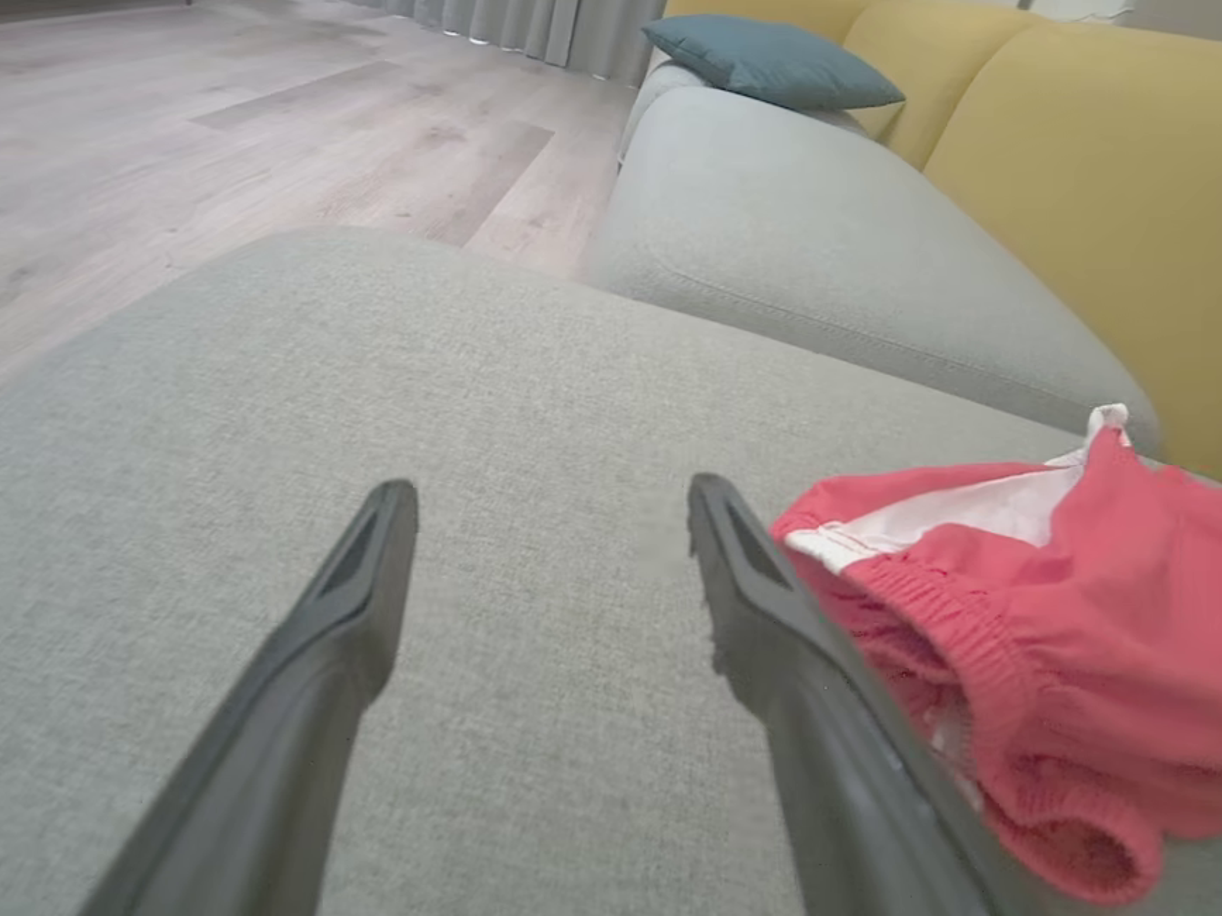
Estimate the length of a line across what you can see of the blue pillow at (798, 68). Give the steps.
Real size: about 64.4 cm
Edges: (647, 26), (902, 97)
Apparent size = sqrt((902 - 647)^2 + (97 - 26)^2) = 265 px
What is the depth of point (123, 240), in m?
1.086
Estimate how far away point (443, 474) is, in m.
0.266
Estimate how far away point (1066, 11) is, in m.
1.678
